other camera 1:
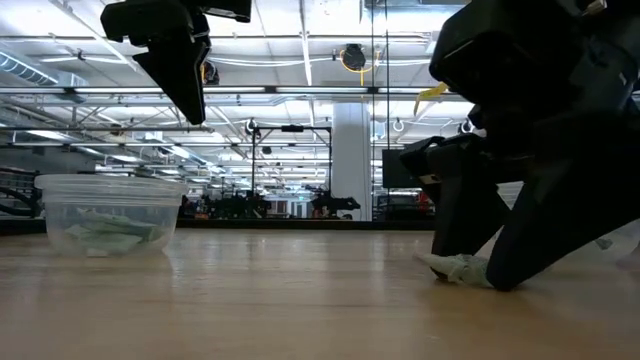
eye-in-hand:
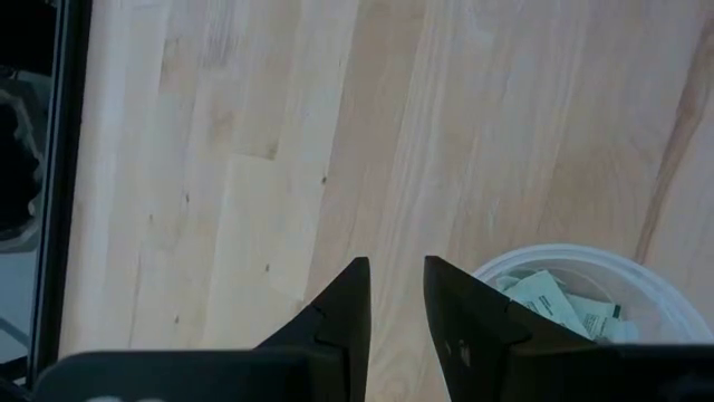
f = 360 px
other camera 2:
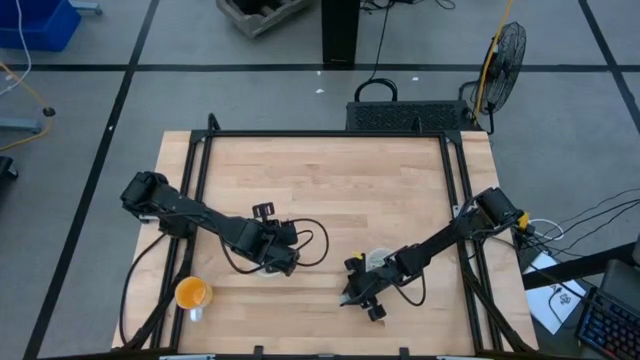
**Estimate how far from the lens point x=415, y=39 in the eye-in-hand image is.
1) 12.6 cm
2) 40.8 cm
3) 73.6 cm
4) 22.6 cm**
4

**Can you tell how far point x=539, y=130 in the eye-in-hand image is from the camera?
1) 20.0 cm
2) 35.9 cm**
1

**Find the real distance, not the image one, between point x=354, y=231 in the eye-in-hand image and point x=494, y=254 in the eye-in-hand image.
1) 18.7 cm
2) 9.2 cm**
2

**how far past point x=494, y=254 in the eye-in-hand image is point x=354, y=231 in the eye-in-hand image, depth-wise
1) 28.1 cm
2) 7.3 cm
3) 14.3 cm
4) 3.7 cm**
4

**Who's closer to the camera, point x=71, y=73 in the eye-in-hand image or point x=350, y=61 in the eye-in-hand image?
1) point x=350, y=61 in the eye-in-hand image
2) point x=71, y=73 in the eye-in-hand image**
1

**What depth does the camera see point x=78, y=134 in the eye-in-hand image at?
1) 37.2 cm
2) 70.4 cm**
1

